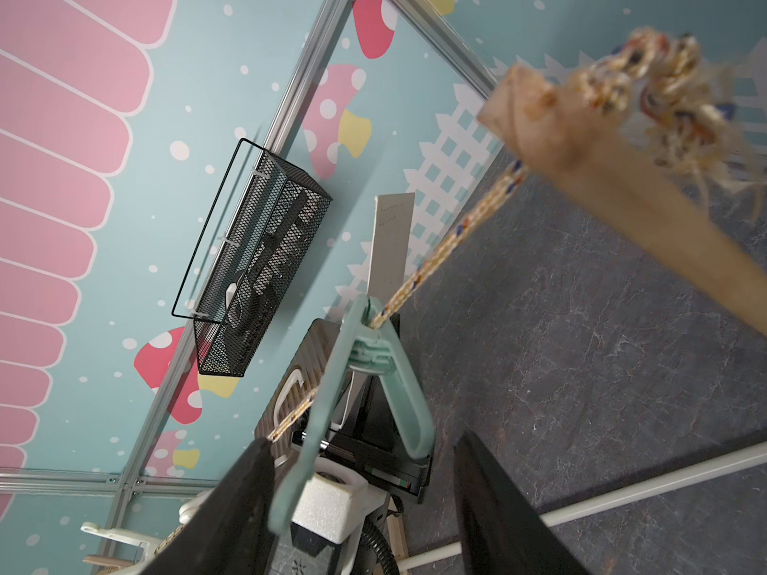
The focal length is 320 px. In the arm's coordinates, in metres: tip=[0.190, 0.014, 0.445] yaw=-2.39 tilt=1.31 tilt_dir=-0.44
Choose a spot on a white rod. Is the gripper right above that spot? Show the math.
White rod: at (726, 464)
Going straight down, the gripper lands at: (745, 522)
Offset right in the picture ≈ 0.013 m (as if seen from straight overhead; perspective puts the point's pixel left of the landing spot)
Offset up in the picture ≈ 0.041 m
Picture right, in the arm's axes = (cos(yaw), sin(yaw)) = (cos(-2.39), sin(-2.39)) = (-0.731, -0.683)
Picture up, in the arm's axes = (-sin(yaw), cos(yaw)) = (0.683, -0.731)
Move = offset right × picture right + offset up × picture up = 0.013 × (-0.731, -0.683) + 0.041 × (0.683, -0.731) = (0.019, -0.039) m
New position = tip + move = (0.190, 0.014) + (0.019, -0.039) = (0.209, -0.025) m
Distance to move = √(0.019² + (-0.039)²) = 0.043 m
Lined up (within 0.02 m)? 0.043 ≥ 0.02, so no
